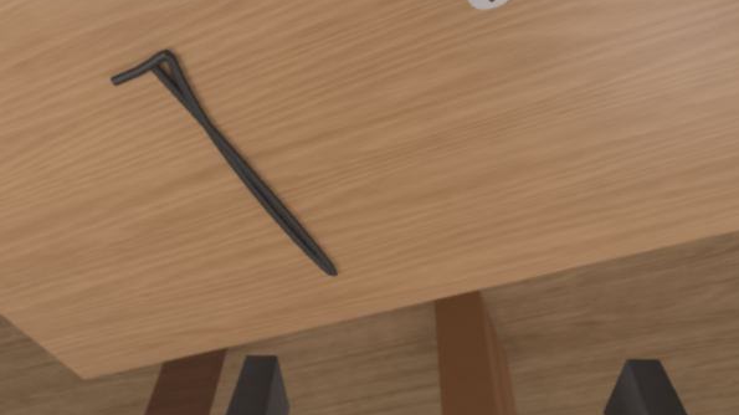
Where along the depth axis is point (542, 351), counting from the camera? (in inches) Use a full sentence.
The z-distance from the camera to point (542, 351) is 76.1 in.

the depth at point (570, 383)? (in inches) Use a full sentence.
The depth at point (570, 383) is 80.9 in.

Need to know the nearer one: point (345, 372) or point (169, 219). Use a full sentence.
In this photo, of point (345, 372) and point (169, 219), the one closer to the camera is point (169, 219).

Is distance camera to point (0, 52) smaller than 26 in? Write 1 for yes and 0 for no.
1

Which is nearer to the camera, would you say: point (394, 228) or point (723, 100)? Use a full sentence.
Comparing point (394, 228) and point (723, 100), the smaller distance from the camera belongs to point (723, 100).

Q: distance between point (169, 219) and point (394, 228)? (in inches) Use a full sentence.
The Euclidean distance from point (169, 219) to point (394, 228) measures 6.6 in.

